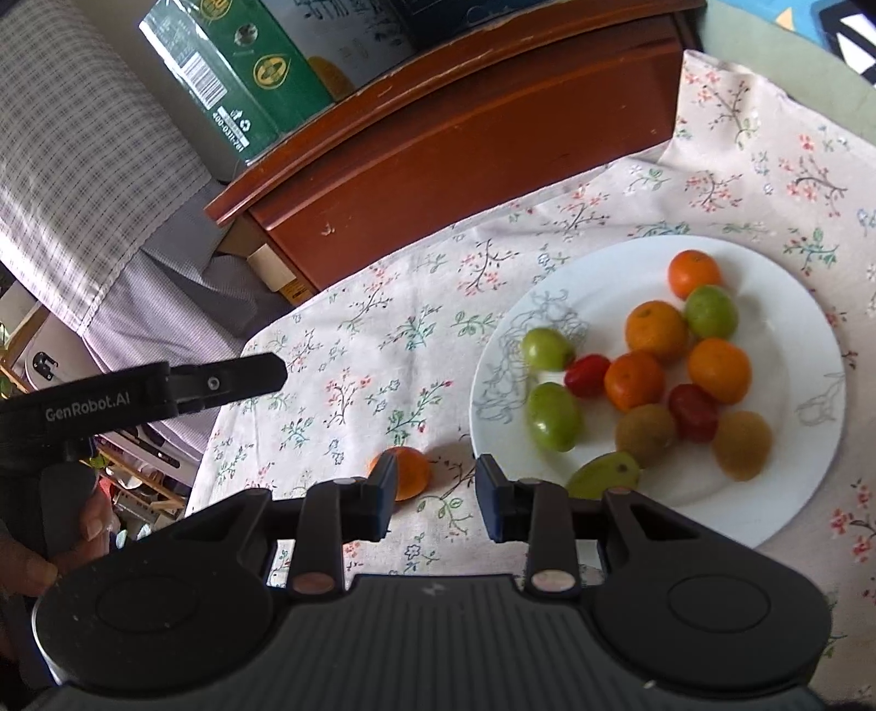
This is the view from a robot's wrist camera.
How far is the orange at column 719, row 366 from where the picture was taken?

14.4 cm

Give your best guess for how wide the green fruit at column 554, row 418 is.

2.5 cm

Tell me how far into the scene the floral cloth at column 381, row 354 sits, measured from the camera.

32.0 cm

